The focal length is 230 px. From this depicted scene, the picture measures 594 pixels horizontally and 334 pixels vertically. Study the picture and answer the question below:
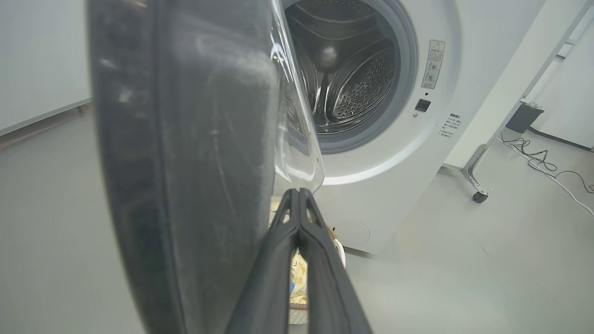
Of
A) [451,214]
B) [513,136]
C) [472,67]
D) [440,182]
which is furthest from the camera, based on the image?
[513,136]

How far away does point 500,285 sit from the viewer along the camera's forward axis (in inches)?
26.94

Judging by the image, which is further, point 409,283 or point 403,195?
point 409,283

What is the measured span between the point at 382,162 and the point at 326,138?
0.133 meters

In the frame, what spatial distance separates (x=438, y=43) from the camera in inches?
14.40

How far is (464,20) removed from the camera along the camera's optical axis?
13.12 inches

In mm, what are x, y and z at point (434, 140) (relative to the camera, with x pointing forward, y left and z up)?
(441, -272, 42)

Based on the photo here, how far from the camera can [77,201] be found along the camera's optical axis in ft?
2.075

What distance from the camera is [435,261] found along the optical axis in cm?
71.4

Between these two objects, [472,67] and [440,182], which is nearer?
[472,67]

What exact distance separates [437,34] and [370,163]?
0.876 feet

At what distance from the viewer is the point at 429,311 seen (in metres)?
0.575

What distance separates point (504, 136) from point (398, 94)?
95.93 inches

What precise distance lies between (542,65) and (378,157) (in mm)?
976

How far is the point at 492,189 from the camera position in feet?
3.907

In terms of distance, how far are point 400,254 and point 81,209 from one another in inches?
37.13

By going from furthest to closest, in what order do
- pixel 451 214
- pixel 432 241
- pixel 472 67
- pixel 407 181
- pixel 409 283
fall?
pixel 451 214, pixel 432 241, pixel 409 283, pixel 407 181, pixel 472 67

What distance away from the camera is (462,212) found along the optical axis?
95.8 cm

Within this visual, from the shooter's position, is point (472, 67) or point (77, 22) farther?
point (77, 22)

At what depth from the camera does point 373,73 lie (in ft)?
2.369

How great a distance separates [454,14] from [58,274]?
0.907 m

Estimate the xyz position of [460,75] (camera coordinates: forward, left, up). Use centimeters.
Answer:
(37.4, -27.8, 14.6)

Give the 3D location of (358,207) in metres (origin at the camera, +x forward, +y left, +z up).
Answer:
(0.566, -0.156, -0.114)
